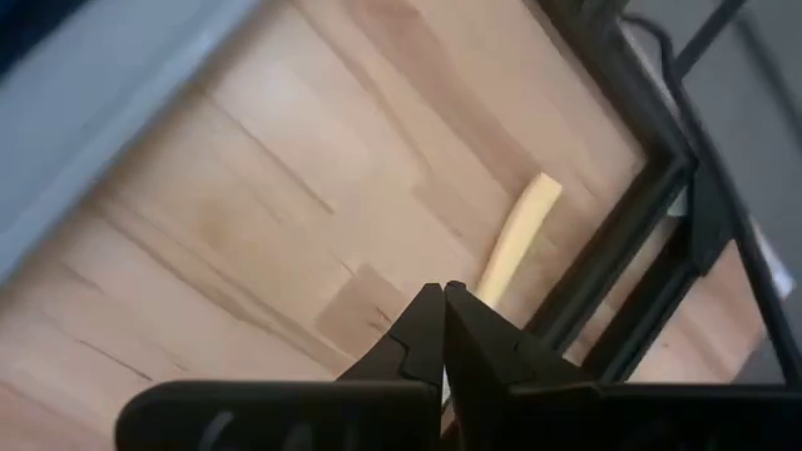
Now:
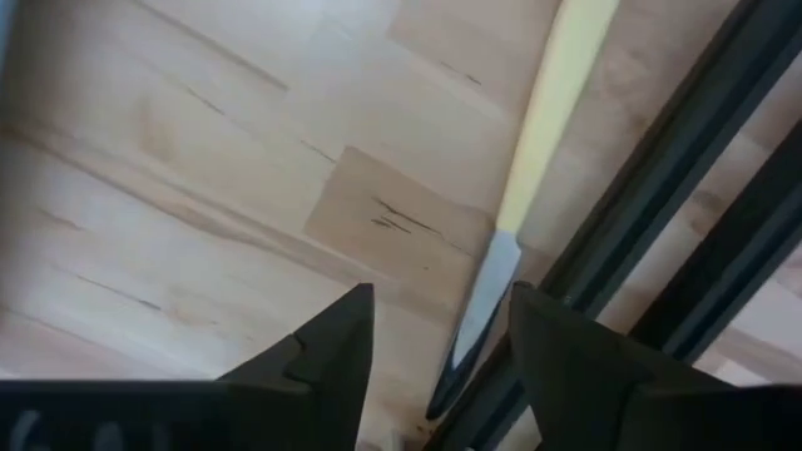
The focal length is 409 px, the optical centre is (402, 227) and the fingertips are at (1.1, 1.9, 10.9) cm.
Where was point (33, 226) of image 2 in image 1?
[49, 282]
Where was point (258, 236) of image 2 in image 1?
[271, 321]
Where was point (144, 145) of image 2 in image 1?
[203, 234]
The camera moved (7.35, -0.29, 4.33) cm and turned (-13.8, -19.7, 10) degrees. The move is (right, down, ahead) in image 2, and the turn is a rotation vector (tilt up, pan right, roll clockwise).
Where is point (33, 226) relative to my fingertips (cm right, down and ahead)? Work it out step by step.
Same point in image 1: (49, 282)
Lens distortion: small
With the camera's turn undone = (49, 282) rotated by (13.8, 19.7, -10) degrees = (251, 219)
Shift in x = 251 - 33 = 218 px
Pixels from centre = 251 - 402 = -151 px
Depth = (focal length × move right - pixels from centre × move ahead) / shift = (409 × 7.35 - (-151) × 4.33) / 218 = (3006.15 - (-653.83)) / 218 = 3659.98 / 218 = 16.8 cm
Right of the camera ≈ -15.4 cm
Down from the camera ≈ 0.0 cm
Offset = (right, down, depth) - fingertips = (-15.4, 0.0, 16.8) - (1.1, 1.9, 10.9) = (-16.5, -1.9, 5.9) cm
Between the fingers? no
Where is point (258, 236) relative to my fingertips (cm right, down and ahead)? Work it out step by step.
Same point in image 1: (271, 321)
Lens distortion: small
With the camera's turn undone = (271, 321) rotated by (13.8, 19.7, -10) degrees = (426, 226)
Shift in x = 426 - 258 = 168 px
Pixels from centre = 426 - 402 = 24 px
Depth = (focal length × move right - pixels from centre × move ahead) / shift = (409 × 7.35 - 24 × 4.33) / 168 = (3006.15 - 103.92) / 168 = 2902.23 / 168 = 17.3 cm
Right of the camera = (x - centre x) × depth / focal length = (258 - 402) × 17.3 / 409 = -6.1 cm
Down from the camera = (y - centre y) × depth / focal length = (236 - 227) × 17.3 / 409 = 0.4 cm
Offset = (right, down, depth) - fingertips = (-6.1, 0.4, 17.3) - (1.1, 1.9, 10.9) = (-7.2, -1.5, 6.4) cm
Between the fingers? no
